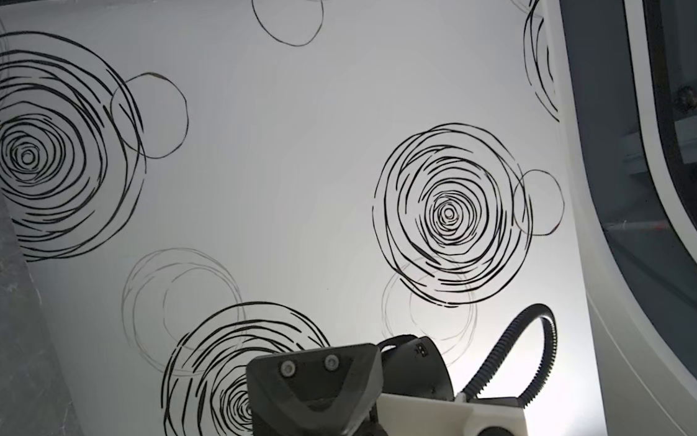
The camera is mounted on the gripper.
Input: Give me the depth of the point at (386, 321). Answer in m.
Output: Approximately 0.639 m
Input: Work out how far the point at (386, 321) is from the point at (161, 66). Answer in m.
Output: Approximately 0.477 m
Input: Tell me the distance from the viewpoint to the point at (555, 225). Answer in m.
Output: Approximately 0.675 m
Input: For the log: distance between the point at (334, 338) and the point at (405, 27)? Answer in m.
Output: Approximately 0.448 m
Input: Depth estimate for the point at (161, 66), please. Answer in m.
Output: Approximately 0.628 m
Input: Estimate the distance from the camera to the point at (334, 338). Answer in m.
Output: Approximately 0.630 m
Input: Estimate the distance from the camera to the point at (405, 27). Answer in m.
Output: Approximately 0.662 m
